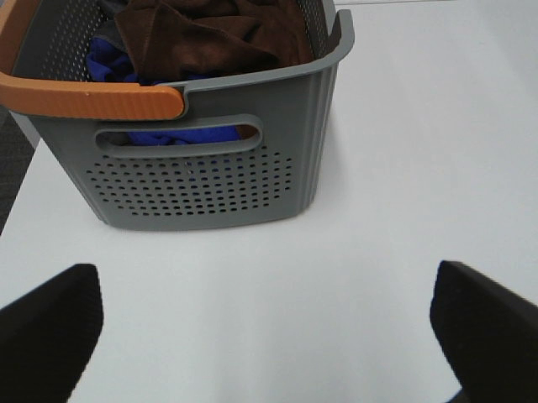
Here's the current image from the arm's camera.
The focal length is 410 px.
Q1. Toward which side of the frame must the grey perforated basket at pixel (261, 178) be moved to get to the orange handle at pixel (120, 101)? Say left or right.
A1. left

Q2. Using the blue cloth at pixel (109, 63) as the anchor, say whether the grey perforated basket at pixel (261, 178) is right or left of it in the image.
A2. right

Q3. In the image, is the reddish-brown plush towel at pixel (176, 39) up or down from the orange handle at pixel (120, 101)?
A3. up

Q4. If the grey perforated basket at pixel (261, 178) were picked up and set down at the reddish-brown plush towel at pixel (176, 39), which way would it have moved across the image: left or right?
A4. left

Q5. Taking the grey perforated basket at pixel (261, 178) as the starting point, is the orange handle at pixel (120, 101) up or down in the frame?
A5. up

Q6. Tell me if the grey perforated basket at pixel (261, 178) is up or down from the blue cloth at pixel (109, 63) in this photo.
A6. down

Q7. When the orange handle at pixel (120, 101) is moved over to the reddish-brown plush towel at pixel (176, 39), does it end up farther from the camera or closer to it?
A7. farther

